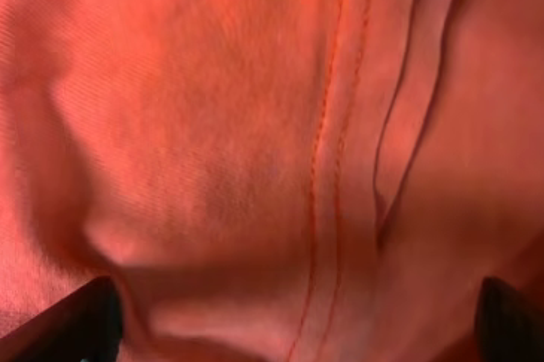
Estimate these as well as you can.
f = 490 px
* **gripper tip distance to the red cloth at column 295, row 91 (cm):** 4.3
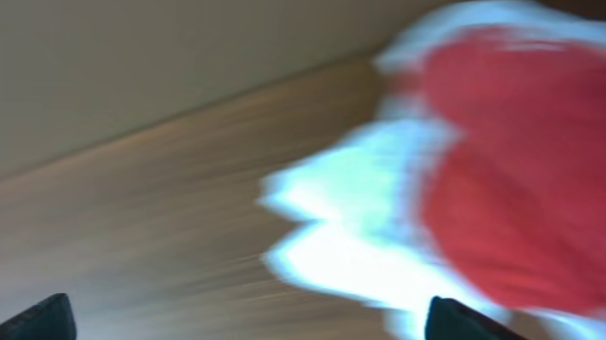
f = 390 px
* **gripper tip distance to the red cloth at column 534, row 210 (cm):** 29.5
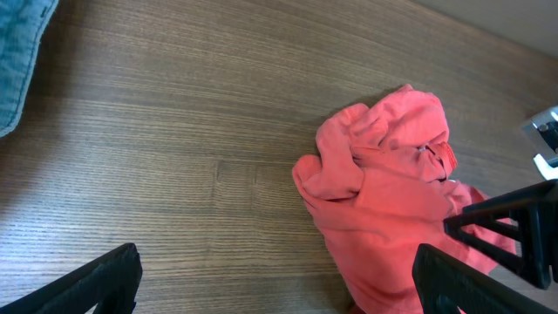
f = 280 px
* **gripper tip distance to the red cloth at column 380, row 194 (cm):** 17.0
